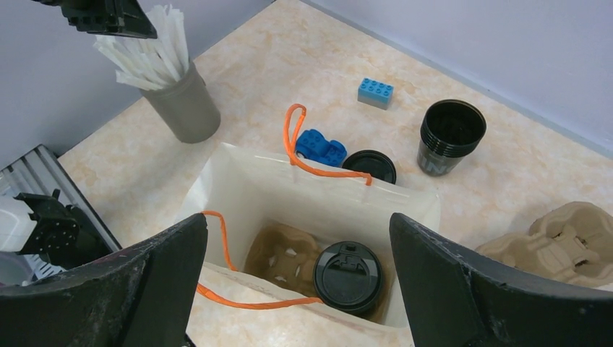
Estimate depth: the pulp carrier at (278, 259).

516 mm

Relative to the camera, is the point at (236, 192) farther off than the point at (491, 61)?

nope

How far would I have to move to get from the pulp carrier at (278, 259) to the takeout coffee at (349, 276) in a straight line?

160 mm

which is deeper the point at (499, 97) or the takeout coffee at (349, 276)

the point at (499, 97)

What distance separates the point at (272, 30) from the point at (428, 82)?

411 mm

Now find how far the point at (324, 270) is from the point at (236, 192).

151 mm

